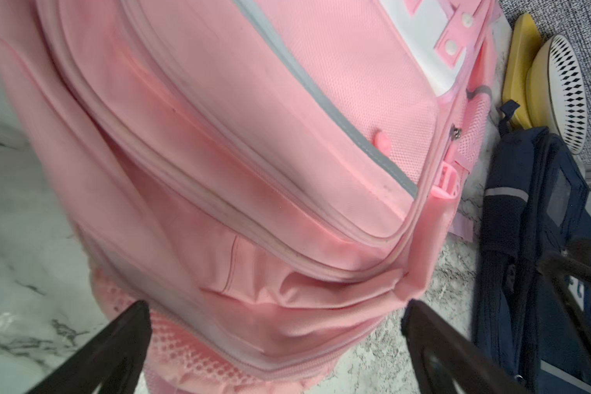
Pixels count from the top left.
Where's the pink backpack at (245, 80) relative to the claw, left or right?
Left.

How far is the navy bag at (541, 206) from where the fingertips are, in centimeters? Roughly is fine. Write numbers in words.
Forty-three centimetres.

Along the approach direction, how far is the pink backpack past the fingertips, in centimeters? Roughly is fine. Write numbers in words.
Seven centimetres.

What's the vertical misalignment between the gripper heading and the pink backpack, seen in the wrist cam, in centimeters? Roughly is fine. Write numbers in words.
Six centimetres up.

